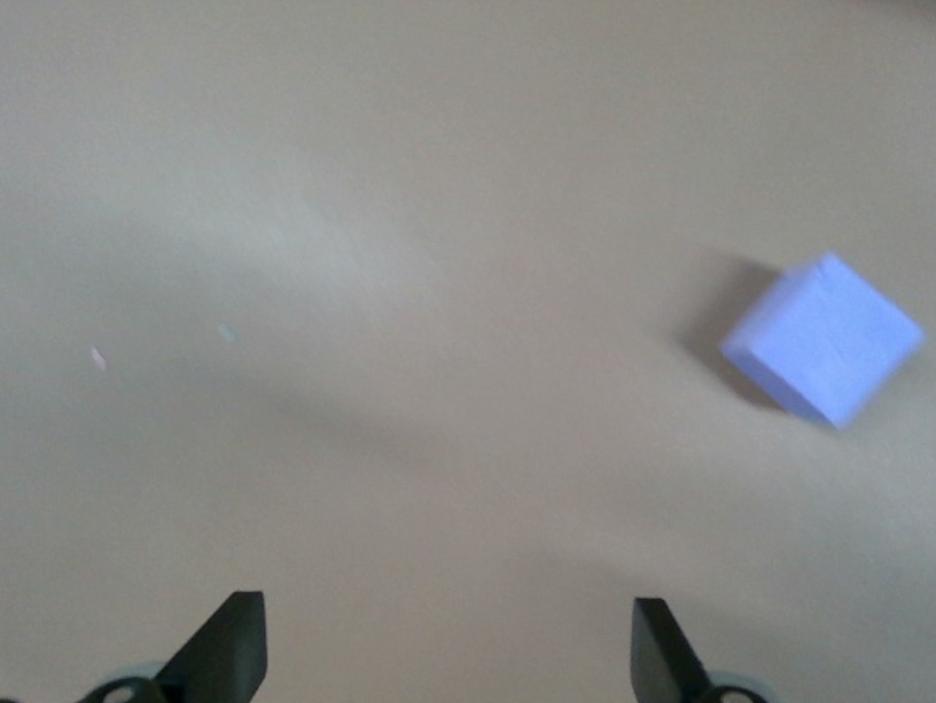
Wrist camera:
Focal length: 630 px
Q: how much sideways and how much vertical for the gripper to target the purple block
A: right: 6.9 inches, then up: 2.9 inches
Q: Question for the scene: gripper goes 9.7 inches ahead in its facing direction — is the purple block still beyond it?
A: no
